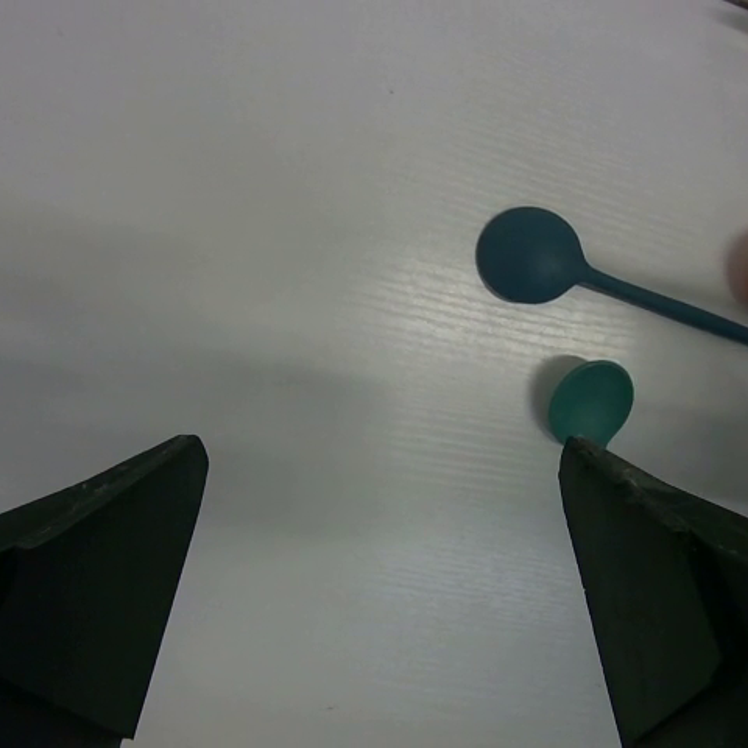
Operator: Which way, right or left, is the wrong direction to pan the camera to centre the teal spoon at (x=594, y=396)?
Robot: left
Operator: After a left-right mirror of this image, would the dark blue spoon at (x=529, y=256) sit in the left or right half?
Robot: left
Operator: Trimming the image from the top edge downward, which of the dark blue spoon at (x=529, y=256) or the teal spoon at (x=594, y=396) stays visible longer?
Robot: the teal spoon
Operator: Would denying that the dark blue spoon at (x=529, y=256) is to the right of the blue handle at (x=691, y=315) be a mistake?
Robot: no
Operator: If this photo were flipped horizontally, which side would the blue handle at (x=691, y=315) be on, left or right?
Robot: left
